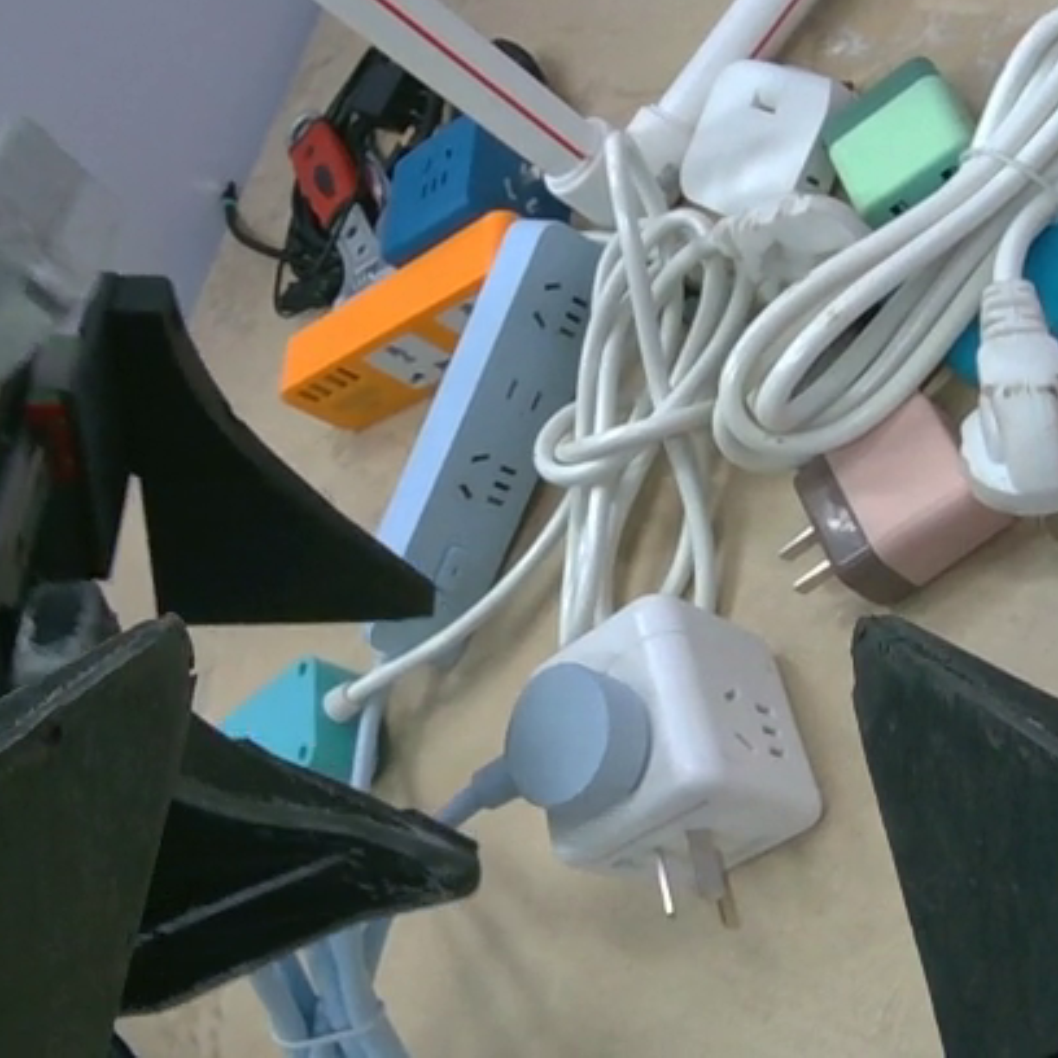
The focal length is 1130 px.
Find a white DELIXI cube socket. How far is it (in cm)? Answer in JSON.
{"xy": [724, 784], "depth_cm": 27.5}
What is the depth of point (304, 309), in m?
0.665
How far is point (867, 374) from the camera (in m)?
0.306
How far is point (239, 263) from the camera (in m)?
0.779
